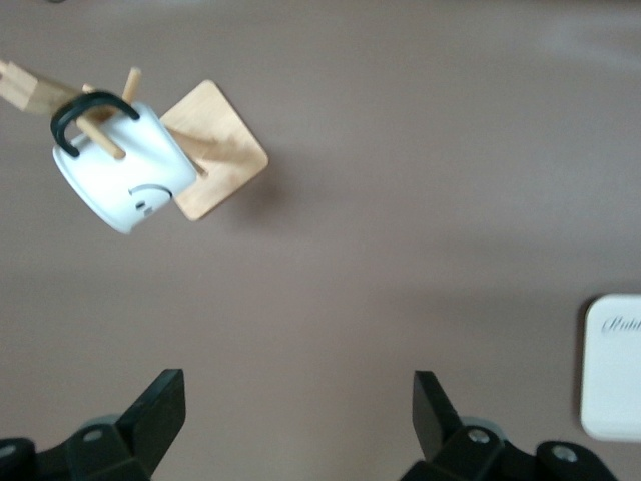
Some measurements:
what correction lines the end effector up with the thick black loop handle? horizontal and vertical
left 170 mm / up 157 mm
how far forward must the claw go to be level with the thick black loop handle
139 mm
